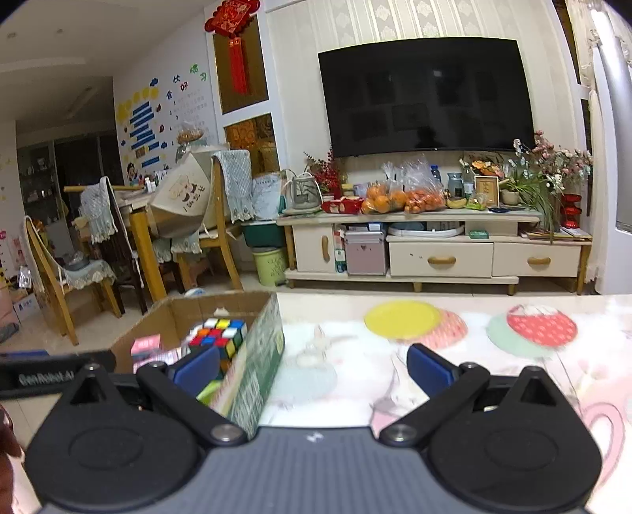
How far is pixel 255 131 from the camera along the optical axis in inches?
67.60

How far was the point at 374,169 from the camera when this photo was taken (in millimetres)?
1566

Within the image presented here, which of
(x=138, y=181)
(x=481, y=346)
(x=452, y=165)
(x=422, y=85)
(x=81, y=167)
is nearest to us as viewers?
(x=481, y=346)

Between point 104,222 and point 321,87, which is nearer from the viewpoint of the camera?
point 104,222

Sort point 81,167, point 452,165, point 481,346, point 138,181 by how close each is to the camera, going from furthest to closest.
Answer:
point 81,167 → point 138,181 → point 452,165 → point 481,346

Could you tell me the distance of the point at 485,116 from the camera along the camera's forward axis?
1.184 metres

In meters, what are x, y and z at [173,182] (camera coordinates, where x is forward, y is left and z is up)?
(1.347, 0.745, 0.488)

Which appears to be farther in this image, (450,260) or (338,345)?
(450,260)

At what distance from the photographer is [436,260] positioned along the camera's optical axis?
4.300 ft

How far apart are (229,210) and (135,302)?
3.320 ft

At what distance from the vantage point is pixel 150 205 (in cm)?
134.1

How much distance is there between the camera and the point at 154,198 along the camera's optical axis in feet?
4.351

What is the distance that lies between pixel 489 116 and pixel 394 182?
2.215 feet

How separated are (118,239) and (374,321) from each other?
155.0 cm

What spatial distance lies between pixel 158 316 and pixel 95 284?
5.970 feet

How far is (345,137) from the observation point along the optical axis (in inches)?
59.67

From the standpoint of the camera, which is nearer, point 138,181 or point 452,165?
point 452,165

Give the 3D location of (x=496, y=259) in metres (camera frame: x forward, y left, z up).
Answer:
(1.220, -0.864, 0.080)

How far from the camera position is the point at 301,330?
499 mm

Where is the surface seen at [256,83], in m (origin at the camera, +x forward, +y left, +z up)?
(1.573, 0.390, 1.246)

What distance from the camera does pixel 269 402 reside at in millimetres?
346

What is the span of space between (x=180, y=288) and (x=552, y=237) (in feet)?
7.276

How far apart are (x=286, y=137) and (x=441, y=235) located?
1.089 meters
